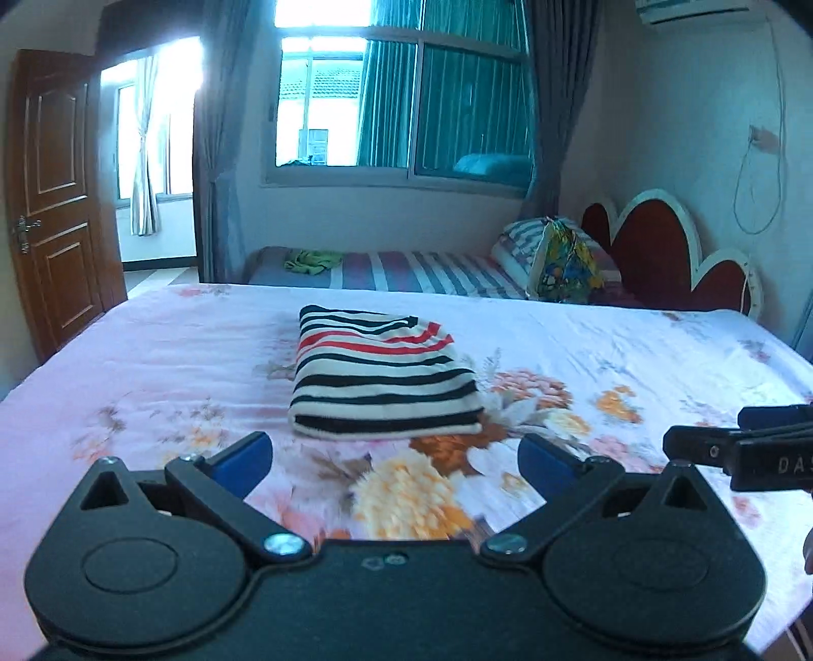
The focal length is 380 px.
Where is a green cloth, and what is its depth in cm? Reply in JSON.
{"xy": [311, 262], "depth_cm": 179.8}
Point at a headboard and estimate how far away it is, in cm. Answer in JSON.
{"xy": [653, 242], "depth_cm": 153.0}
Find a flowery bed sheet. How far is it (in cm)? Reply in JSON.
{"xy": [182, 370], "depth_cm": 48.3}
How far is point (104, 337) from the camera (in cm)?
52.9
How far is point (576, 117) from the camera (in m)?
1.814
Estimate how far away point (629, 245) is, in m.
1.714
